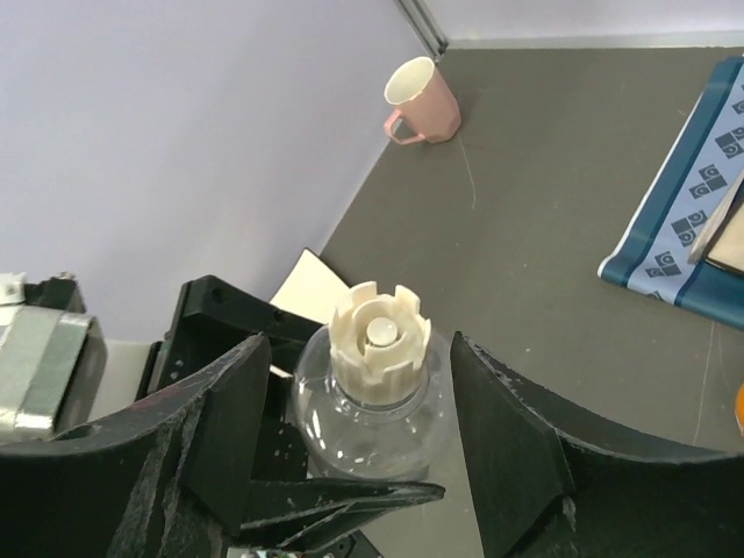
The image puts the bottle at a depth of 15.3 cm.
In the left-right direction, the bottle is displaced from the claw by 0.4 cm right.
